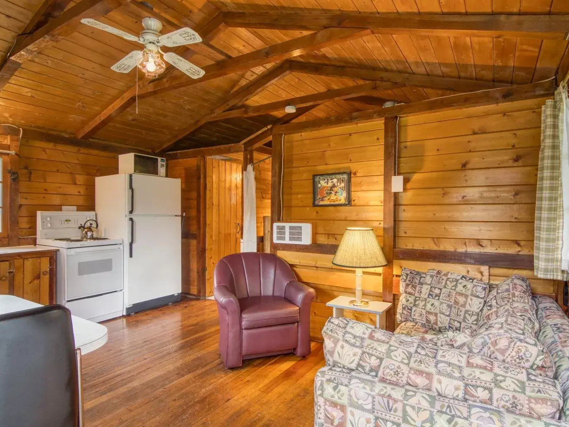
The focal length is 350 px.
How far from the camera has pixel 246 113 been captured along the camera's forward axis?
4.37 m

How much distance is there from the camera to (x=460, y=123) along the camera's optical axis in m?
2.99

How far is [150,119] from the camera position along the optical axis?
473 centimetres

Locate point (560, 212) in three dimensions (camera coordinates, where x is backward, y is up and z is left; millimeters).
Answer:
(-2225, 4, -1781)

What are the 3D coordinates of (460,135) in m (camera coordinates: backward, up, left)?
(-2.98, 0.67, -1.52)

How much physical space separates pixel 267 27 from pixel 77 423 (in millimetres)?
2700

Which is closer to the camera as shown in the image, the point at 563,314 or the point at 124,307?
the point at 563,314

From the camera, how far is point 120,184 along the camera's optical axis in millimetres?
4433

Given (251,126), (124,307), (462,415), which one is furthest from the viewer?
(251,126)

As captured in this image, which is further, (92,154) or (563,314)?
(92,154)

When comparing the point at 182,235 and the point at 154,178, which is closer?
the point at 154,178

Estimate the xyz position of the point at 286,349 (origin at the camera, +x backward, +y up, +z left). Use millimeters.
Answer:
(-3082, -1205, -16)

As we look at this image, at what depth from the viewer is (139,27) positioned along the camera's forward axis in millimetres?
3159

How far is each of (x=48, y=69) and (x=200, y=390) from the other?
331cm

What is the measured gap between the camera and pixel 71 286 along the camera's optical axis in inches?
153

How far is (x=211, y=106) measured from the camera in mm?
4686

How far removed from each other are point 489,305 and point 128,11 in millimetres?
3455

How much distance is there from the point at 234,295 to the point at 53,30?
2457mm

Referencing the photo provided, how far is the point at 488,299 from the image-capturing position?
2.39 metres

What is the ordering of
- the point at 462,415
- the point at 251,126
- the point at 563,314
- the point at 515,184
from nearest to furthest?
the point at 462,415 < the point at 563,314 < the point at 515,184 < the point at 251,126

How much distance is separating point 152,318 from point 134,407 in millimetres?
2049

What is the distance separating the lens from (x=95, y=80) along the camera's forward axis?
3.74 m

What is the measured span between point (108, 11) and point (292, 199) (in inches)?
93.7
